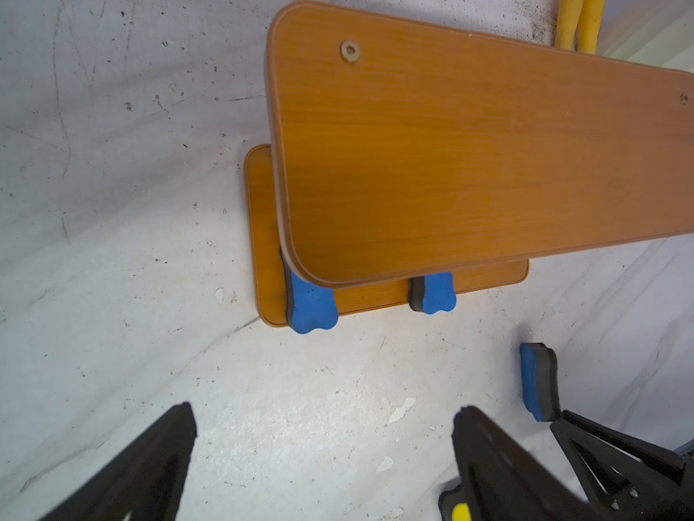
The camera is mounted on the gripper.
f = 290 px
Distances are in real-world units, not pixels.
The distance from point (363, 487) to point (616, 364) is 372 millimetres.
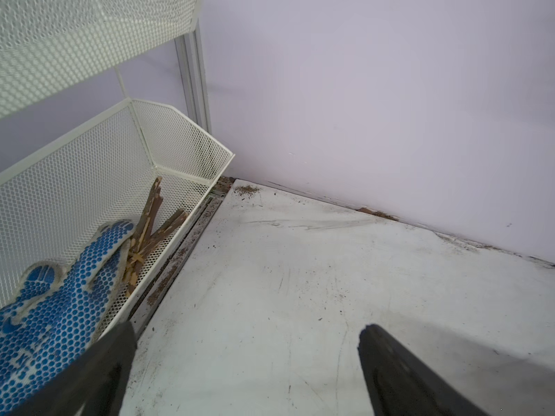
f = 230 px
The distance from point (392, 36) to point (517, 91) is 154 millimetres.
